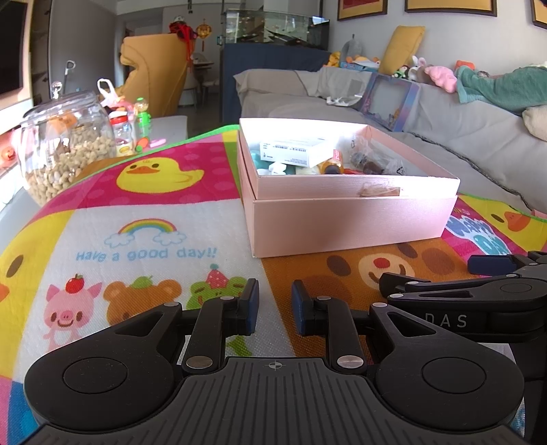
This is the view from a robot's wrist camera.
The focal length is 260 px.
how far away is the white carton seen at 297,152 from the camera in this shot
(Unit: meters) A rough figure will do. 0.27 meters.
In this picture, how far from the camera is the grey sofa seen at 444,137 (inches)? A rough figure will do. 35 inches.
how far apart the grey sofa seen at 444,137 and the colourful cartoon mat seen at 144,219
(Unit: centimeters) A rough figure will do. 115 centimeters.
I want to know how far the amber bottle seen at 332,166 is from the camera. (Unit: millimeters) 310 millimeters.
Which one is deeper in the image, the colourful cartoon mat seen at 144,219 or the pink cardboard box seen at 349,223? The colourful cartoon mat.
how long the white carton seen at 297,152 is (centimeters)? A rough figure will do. 9 centimeters.
